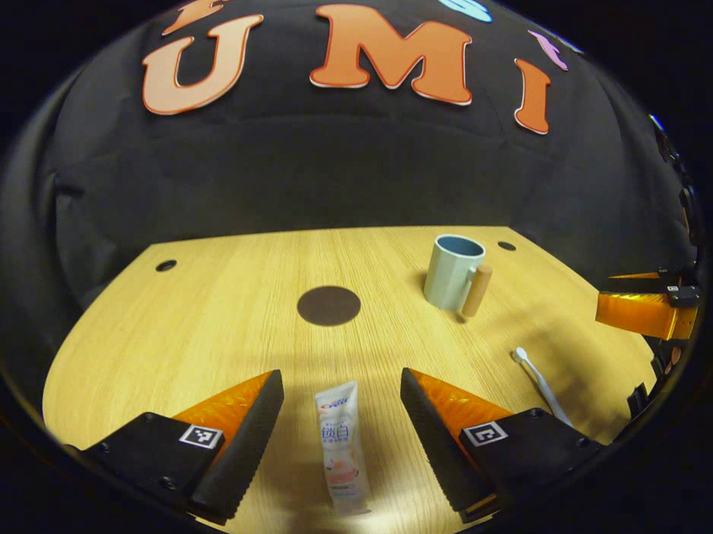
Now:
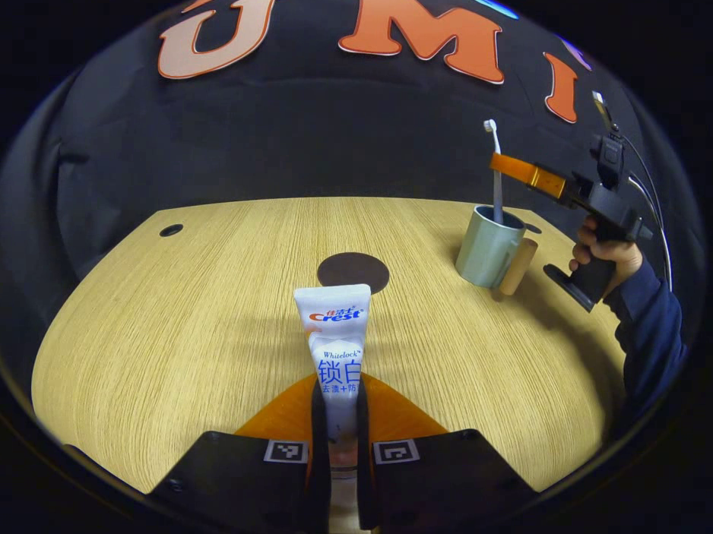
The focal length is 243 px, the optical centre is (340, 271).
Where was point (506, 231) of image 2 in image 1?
moved
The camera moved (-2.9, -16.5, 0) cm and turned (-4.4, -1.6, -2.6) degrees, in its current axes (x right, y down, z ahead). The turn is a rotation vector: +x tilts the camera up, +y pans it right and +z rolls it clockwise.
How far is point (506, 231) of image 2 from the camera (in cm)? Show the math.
Match in image 1: it moved, so can't triangulate
Depth by eye ≈ 24.4 cm
